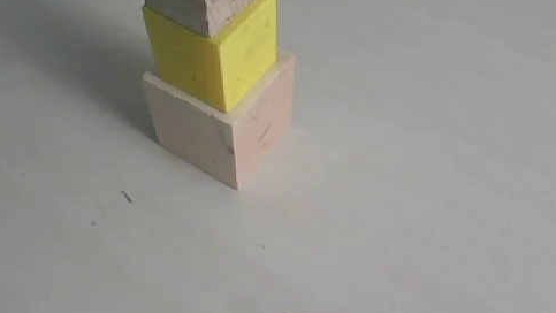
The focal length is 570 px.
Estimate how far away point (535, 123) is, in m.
0.478
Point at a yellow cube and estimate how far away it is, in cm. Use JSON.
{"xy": [216, 67], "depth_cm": 34.6}
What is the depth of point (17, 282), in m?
0.404
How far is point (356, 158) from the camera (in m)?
0.460
